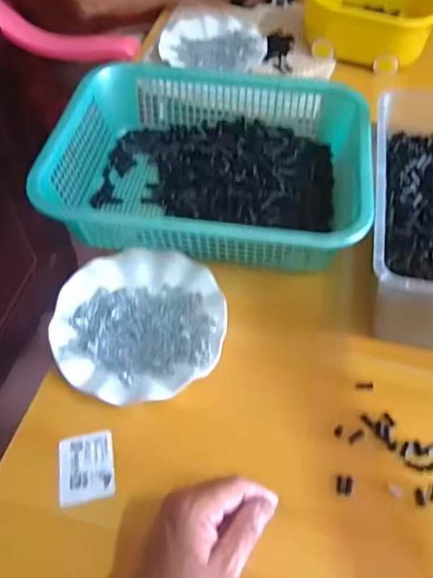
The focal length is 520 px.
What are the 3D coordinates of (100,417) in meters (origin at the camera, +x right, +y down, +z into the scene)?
(-0.114, 0.125, 0.542)

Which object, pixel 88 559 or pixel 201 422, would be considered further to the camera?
pixel 201 422

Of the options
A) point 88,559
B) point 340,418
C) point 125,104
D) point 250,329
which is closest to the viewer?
point 88,559

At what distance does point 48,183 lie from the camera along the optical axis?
611 millimetres

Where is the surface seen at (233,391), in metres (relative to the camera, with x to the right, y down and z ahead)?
(0.019, 0.107, 0.567)

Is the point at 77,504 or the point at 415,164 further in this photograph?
the point at 415,164

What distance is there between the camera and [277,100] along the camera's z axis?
73.2 centimetres

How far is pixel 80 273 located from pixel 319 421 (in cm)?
30.8

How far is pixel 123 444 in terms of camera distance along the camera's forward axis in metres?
0.53

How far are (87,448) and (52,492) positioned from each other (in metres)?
0.05

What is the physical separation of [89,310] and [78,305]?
0.01 m

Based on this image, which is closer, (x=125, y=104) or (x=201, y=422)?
(x=201, y=422)

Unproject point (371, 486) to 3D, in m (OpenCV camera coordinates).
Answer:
(0.146, 0.184, 0.506)

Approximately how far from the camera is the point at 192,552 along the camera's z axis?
412mm

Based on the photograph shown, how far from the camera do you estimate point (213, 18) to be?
91.6 cm

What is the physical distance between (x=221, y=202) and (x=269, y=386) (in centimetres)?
24.0

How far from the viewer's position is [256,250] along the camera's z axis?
594mm

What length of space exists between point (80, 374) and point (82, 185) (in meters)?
0.26

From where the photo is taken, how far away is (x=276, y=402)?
1.835ft

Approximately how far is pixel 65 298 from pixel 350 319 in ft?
1.08

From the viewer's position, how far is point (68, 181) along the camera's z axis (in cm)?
65.3

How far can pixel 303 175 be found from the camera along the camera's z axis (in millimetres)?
694

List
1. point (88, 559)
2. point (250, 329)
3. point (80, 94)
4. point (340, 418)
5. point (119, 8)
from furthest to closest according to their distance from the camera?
1. point (119, 8)
2. point (80, 94)
3. point (250, 329)
4. point (340, 418)
5. point (88, 559)
